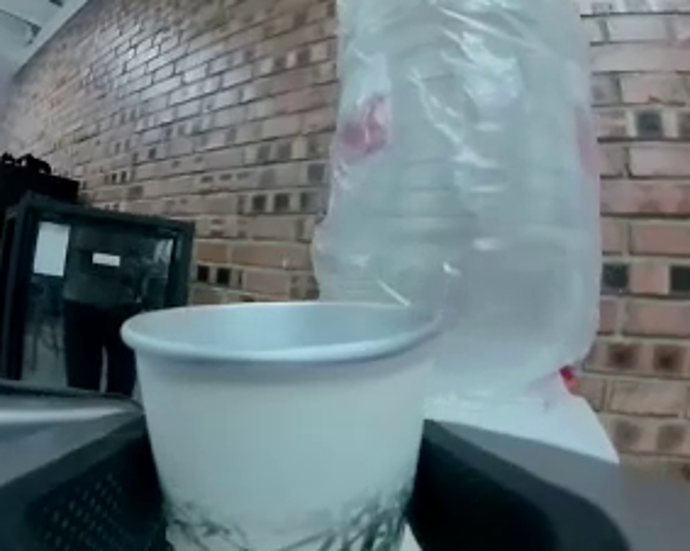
pixel of the upright paper cup: column 284, row 471
